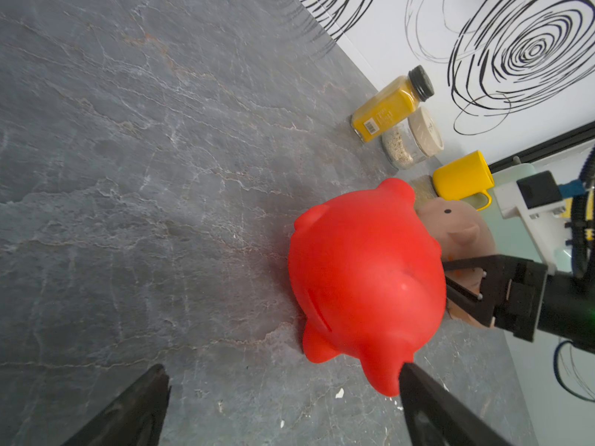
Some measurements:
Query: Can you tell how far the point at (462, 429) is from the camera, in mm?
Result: 65 mm
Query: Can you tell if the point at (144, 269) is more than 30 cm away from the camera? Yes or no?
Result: No
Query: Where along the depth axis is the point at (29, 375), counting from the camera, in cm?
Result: 9.7 cm
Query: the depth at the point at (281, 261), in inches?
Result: 8.4 in
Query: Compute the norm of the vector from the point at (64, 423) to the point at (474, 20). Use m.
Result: 0.725 m
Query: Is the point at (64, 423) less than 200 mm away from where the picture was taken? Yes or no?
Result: Yes
